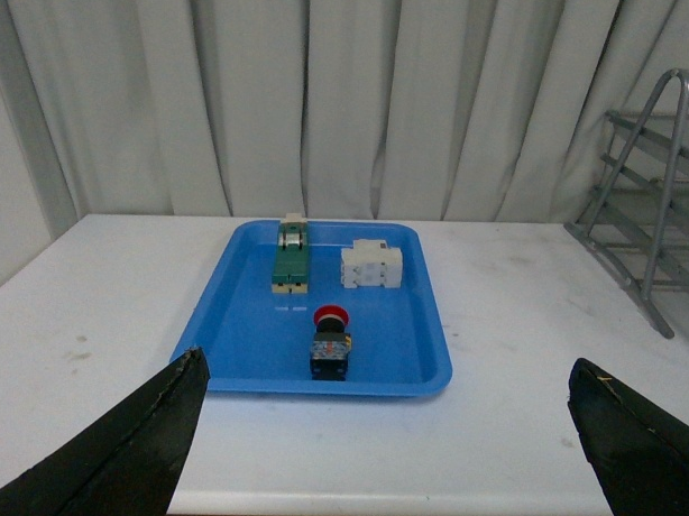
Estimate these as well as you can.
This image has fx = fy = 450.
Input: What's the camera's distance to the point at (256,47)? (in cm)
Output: Estimated at 58.0 cm.
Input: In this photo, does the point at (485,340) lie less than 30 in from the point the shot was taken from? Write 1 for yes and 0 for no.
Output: 1
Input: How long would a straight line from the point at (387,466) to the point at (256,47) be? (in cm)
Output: Estimated: 51.6 cm.
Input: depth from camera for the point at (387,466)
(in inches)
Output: Somewhere near 14.4 in.
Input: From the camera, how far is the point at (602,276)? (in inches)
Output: The depth is 24.5 in.
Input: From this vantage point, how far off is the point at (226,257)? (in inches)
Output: Maybe 22.7 in.
